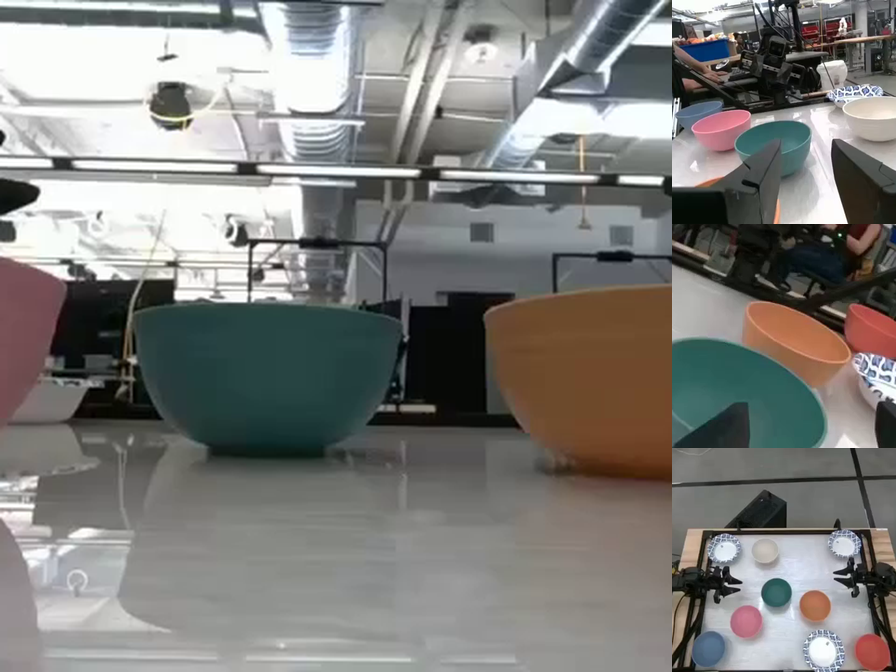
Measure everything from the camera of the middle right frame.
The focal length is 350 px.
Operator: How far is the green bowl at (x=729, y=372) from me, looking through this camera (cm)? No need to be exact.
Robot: About 37cm.
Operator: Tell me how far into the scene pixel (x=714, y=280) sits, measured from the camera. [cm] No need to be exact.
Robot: 76cm from the camera.
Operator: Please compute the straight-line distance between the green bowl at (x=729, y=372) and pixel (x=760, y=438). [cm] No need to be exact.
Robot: Just about 8cm.
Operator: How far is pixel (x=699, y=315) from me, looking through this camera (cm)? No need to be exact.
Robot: It's 56cm away.
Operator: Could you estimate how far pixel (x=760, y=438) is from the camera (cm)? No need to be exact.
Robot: 33cm.
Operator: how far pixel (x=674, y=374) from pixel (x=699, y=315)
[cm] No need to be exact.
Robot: I'd say 24cm.
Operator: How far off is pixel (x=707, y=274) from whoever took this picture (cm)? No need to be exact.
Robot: Roughly 76cm.
